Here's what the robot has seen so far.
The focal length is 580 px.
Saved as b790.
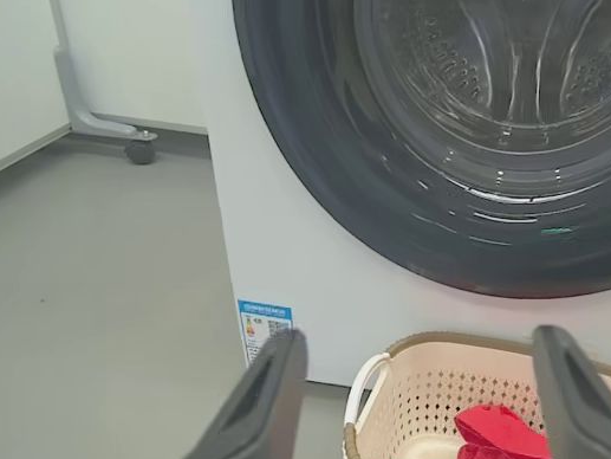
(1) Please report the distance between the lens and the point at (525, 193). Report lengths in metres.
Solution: Approx. 0.533 metres
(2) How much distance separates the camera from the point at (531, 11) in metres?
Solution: Approx. 0.507 metres
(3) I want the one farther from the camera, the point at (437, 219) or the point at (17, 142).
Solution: The point at (17, 142)
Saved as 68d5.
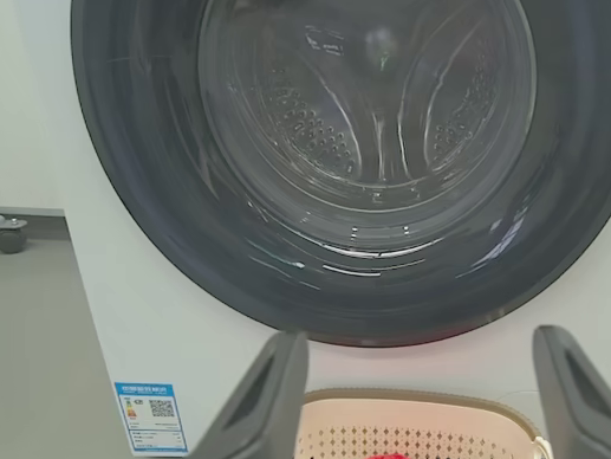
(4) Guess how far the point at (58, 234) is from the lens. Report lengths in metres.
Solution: Approx. 1.278 metres
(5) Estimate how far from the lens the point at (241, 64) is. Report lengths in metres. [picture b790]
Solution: Approx. 0.596 metres
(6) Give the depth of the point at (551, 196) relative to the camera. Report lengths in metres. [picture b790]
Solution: Approx. 0.522 metres
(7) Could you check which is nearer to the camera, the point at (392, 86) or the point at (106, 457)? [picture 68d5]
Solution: The point at (392, 86)
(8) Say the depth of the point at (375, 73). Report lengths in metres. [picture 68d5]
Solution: Approx. 0.573 metres
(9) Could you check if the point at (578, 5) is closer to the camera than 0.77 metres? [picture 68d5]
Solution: Yep
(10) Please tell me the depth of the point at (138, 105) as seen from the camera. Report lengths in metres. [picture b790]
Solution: Approx. 1.249 metres
